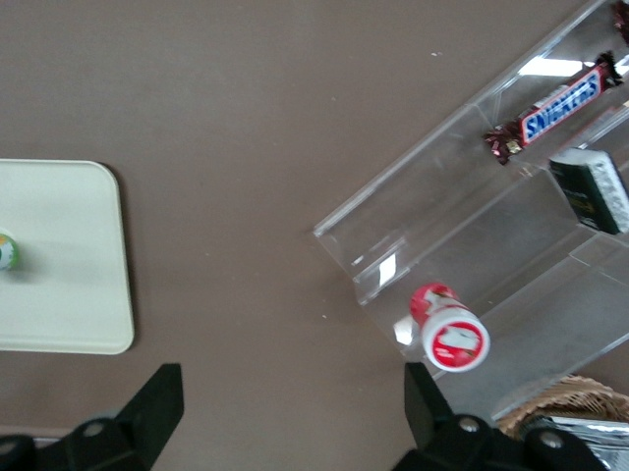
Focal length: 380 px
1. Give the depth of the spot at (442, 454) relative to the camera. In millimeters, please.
About 81 mm
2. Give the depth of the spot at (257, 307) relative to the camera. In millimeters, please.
About 511 mm
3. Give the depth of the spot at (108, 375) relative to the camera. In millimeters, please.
About 546 mm
